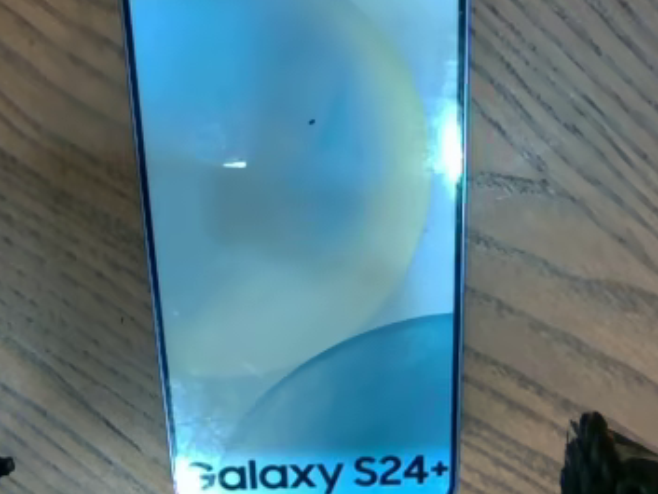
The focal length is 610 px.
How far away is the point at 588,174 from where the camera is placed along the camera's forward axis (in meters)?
0.155

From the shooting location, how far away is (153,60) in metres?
0.131

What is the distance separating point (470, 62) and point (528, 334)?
0.072 metres

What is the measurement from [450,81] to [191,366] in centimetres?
9.2

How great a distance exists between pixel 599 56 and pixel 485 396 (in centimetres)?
9.1

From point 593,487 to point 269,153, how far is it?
90mm

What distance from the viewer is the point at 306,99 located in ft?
0.443

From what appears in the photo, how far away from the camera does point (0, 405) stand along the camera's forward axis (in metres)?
0.160

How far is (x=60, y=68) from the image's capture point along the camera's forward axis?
14.0 centimetres

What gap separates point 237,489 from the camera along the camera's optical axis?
16.0 cm

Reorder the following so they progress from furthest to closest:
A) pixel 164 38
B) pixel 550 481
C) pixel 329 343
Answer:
pixel 550 481, pixel 329 343, pixel 164 38

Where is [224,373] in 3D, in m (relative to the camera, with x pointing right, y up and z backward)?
(-0.026, -0.032, -0.151)

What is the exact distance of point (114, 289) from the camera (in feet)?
0.505

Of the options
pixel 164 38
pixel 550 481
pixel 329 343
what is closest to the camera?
pixel 164 38

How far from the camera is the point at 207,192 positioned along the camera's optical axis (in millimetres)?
139

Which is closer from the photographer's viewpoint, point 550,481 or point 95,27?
point 95,27

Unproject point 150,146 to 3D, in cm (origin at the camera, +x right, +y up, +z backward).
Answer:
(-4.1, 2.3, -13.6)

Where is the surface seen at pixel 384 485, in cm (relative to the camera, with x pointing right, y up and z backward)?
(1.4, -6.3, -16.2)

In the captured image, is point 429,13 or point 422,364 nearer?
point 429,13

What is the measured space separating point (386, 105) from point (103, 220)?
0.247 feet

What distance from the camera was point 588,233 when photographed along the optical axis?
158 mm

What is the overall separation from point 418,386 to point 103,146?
9.9cm
